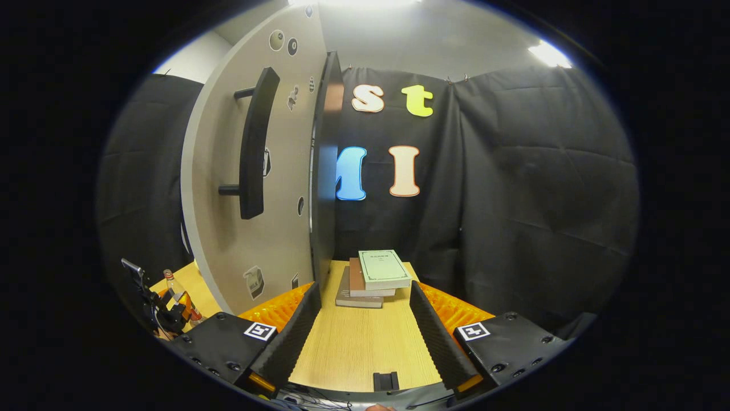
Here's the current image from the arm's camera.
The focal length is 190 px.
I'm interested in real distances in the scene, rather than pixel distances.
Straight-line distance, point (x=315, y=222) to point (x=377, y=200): 47.3 centimeters.
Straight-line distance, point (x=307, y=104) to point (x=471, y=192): 78.4 centimeters.
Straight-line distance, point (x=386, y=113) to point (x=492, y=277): 102.1 centimeters.
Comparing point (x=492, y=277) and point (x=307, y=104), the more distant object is point (x=492, y=277).
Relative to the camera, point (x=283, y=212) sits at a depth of 24.7 centimeters.
